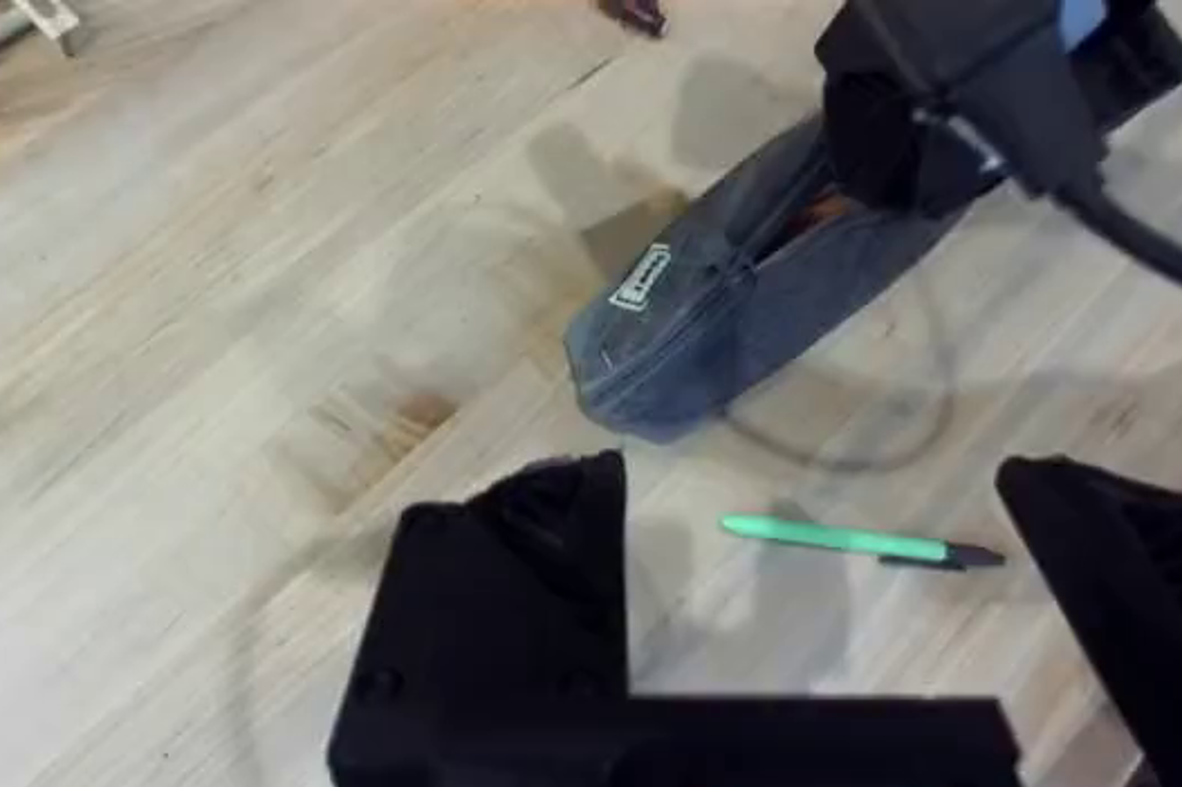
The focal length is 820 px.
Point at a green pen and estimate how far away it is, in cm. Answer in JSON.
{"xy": [907, 550], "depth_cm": 40.3}
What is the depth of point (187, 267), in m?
0.382
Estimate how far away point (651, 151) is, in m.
0.434
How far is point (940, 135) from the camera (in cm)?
27.1
